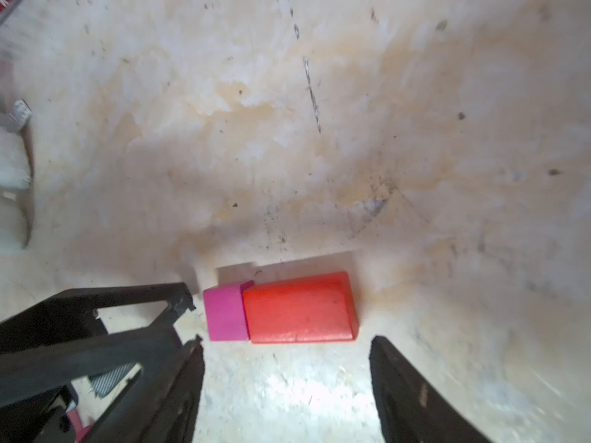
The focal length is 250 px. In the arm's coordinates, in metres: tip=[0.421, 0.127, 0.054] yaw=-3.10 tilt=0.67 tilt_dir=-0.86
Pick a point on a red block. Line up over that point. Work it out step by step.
Red block: pixel (301, 309)
Spot straight below the gripper: (313, 329)
Offset right in the picture ≈ -0.006 m
Offset up in the picture ≈ 0.008 m
Picture right, in the arm's axes = (cos(yaw), sin(yaw)) = (cos(-3.10), sin(-3.10)) = (-0.999, -0.042)
Picture up, in the arm's axes = (-sin(yaw), cos(yaw)) = (0.042, -0.999)
Move = offset right * picture right + offset up * picture up = -0.006 * (-0.999, -0.042) + 0.008 * (0.042, -0.999) = (0.006, -0.008) m
Goal = tip + move = (0.421, 0.127) + (0.006, -0.008) = (0.427, 0.119) m
Distance to move = sqrt(0.006^2 + (-0.008)^2) = 0.010 m
Lined up before the move (within 0.02 m)? 0.010 < 0.02, so yes
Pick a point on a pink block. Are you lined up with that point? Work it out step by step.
Pink block: pixel (225, 316)
Spot straight below the gripper: (313, 329)
Offset right in the picture ≈ -0.055 m
Offset up in the picture ≈ -0.002 m
Picture right, in the arm's axes = (cos(yaw), sin(yaw)) = (cos(-3.10), sin(-3.10)) = (-0.999, -0.042)
Picture up, in the arm's axes = (-sin(yaw), cos(yaw)) = (0.042, -0.999)
Move = offset right * picture right + offset up * picture up = -0.055 * (-0.999, -0.042) + (-0.002) * (0.042, -0.999) = (0.055, 0.004) m
Goal = tip + move = (0.421, 0.127) + (0.055, 0.004) = (0.476, 0.131) m
Distance to move = sqrt(0.055^2 + 0.004^2) = 0.055 m
Lined up (within 0.02 m)? 0.055 >= 0.02, so no
